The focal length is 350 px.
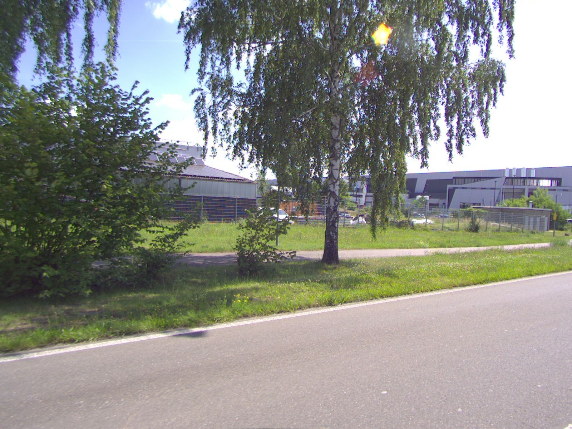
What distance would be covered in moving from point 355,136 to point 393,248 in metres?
8.05

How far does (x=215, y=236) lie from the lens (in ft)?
55.0

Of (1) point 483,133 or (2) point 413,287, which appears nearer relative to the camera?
(2) point 413,287

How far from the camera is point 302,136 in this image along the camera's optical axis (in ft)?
31.4

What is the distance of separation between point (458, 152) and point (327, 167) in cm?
391

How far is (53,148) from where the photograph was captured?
5345 millimetres

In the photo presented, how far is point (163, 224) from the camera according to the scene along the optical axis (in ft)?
22.6

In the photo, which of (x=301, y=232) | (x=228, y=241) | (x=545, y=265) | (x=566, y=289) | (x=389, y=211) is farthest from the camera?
(x=301, y=232)

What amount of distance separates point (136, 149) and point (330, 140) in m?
6.56

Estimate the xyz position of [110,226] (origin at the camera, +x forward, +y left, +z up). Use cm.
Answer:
(674, 345, -22)

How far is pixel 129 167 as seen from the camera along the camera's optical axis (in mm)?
6135

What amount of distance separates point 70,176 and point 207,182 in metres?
22.8

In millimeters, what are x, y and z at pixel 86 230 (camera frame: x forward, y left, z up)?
(5660, 3304, -250)

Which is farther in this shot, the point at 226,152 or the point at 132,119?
the point at 226,152

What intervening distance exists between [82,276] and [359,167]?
882cm

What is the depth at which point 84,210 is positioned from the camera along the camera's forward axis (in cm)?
567

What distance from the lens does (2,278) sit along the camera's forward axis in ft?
18.3

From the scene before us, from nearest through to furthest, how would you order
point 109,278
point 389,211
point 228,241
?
1. point 109,278
2. point 389,211
3. point 228,241

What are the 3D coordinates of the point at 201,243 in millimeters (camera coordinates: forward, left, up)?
(14516, 3518, -1152)

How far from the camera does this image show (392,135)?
10.7 m

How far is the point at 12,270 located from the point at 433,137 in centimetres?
1138

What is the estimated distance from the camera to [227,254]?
12.4 meters

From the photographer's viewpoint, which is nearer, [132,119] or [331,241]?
[132,119]
